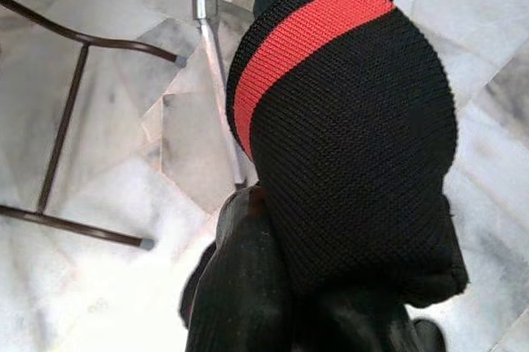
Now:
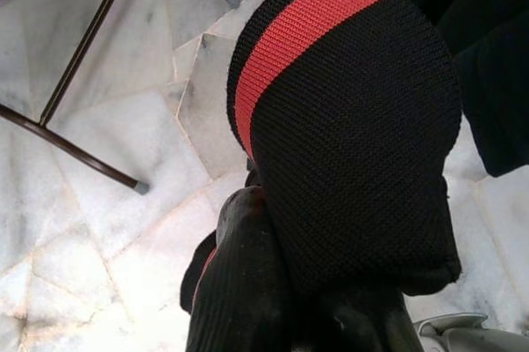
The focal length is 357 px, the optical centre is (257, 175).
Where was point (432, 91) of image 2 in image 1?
on the gripper
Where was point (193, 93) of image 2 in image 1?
[169, 146]
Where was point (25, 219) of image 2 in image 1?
[41, 314]
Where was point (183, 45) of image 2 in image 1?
[148, 110]
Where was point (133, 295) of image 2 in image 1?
[168, 348]
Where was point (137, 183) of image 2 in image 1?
[141, 240]
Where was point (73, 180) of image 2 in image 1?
[79, 261]
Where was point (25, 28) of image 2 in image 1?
[1, 142]
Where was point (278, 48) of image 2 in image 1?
moved
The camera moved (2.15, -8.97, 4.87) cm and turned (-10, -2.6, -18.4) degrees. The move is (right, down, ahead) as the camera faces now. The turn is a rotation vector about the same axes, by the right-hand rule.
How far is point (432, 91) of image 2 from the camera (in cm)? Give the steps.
Same point in image 1: it moves with the camera, so can't triangulate
Depth by eye ≈ 6.6 cm
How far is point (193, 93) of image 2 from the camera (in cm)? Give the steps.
Same point in image 1: (169, 146)
Lens distortion: small
Without the rotation = (169, 146) rotated by (10, 2.6, 18.4) degrees = (207, 59)
Shift in y = 59 - 93 = -34 px
Pixels from centre = 59 - 175 = -116 px
Depth = (focal length * move down - pixels from centre * move ahead) / shift = (357 * (-8.97) - (-116) * 4.87) / (-34) = (-3202.29 - (-564.92)) / (-34) = -2637.37 / (-34) = 77.6 cm
